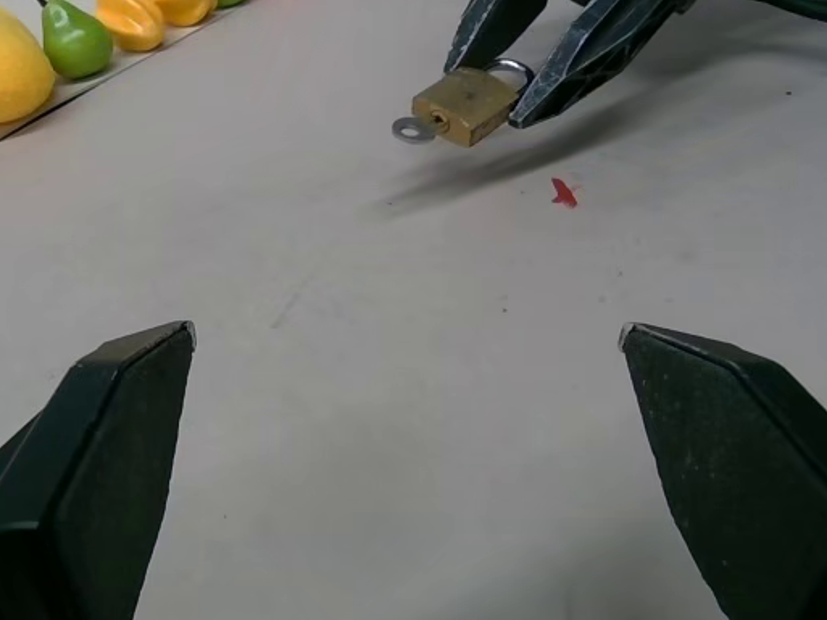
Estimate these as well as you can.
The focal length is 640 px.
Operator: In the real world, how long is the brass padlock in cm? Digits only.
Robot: 4.2
